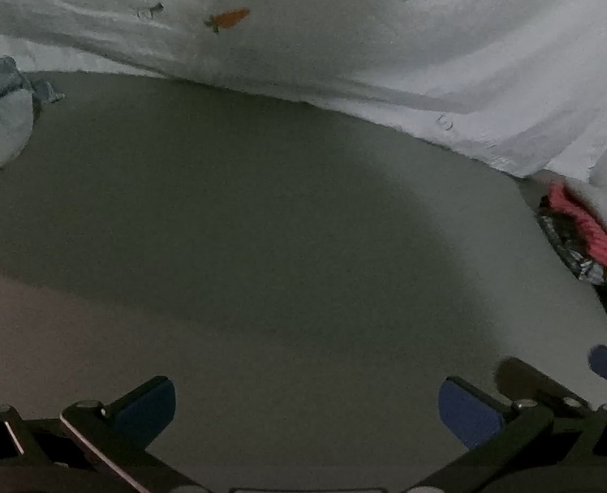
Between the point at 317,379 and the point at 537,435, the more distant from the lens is the point at 317,379.
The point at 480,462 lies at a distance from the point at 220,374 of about 31.3 cm.
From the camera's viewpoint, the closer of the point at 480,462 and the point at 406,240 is the point at 480,462.
